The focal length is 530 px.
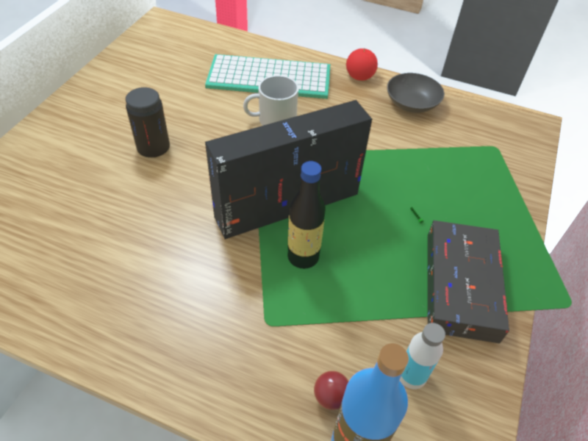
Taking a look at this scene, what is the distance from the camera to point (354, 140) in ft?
3.159

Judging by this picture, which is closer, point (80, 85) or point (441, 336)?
point (441, 336)

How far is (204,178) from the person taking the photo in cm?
111.4

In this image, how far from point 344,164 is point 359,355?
352 millimetres

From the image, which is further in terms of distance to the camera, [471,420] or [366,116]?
[366,116]

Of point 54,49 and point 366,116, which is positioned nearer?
point 366,116

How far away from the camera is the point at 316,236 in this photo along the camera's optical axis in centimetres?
90.9

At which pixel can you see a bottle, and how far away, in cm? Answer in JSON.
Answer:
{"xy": [374, 400], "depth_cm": 60.0}

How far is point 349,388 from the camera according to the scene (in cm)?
63.9

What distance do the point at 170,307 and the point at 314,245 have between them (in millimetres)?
273

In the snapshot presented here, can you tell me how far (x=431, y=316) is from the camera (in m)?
0.894

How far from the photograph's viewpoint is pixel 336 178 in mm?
1025

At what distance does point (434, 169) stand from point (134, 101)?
638 mm

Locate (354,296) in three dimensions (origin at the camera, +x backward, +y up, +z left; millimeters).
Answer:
(-943, -135, -108)

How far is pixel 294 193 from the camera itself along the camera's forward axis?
39.40 inches

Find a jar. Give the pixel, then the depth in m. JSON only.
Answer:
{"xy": [147, 122], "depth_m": 1.064}

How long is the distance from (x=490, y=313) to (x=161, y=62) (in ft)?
3.271

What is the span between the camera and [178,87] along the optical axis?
130.4 centimetres

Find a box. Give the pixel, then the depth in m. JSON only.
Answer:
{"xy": [275, 160], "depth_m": 0.910}

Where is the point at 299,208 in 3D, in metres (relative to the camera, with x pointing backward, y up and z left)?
(-0.862, 0.020, -0.009)
